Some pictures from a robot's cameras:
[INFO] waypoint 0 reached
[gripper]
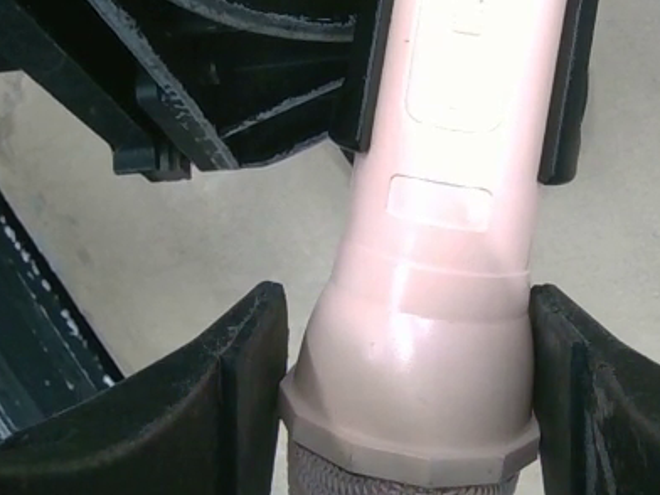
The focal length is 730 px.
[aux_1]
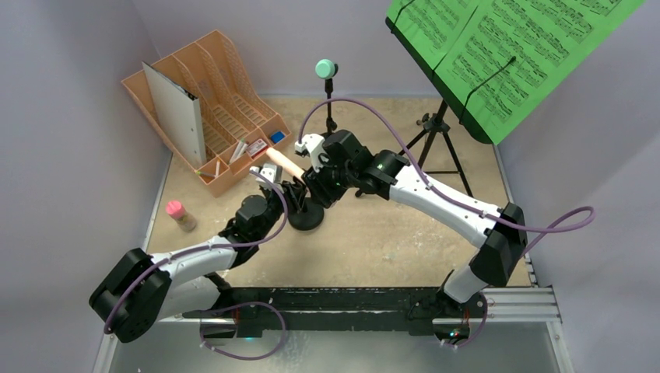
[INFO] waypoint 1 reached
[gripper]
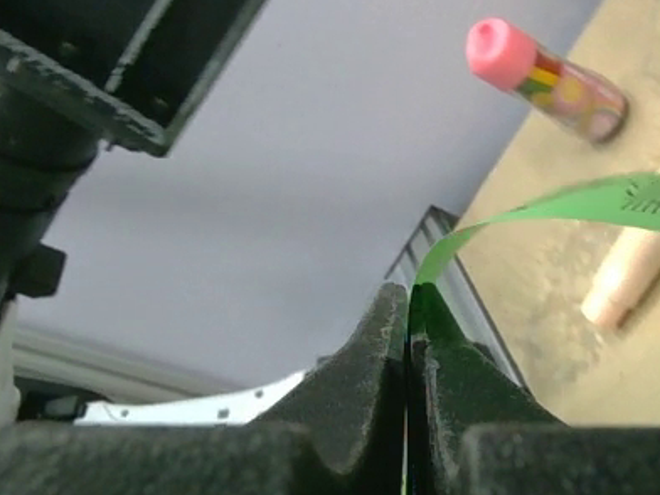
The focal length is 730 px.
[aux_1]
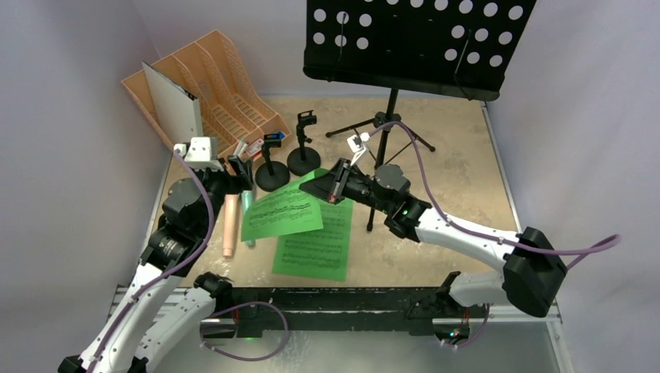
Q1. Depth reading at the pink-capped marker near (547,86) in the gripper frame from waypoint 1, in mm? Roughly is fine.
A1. 497 millimetres

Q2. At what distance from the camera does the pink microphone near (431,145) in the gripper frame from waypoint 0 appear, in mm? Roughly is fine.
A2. 118 millimetres

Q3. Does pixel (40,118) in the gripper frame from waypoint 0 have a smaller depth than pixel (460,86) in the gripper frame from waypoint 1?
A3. yep

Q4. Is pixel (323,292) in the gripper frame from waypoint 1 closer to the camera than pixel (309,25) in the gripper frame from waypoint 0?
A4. nope

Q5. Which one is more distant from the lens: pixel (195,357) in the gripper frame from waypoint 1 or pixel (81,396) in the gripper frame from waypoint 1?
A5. pixel (195,357) in the gripper frame from waypoint 1

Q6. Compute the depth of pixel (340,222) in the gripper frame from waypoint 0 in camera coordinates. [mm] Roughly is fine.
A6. 344 millimetres

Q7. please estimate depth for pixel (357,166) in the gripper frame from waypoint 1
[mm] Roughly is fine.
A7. 704 millimetres

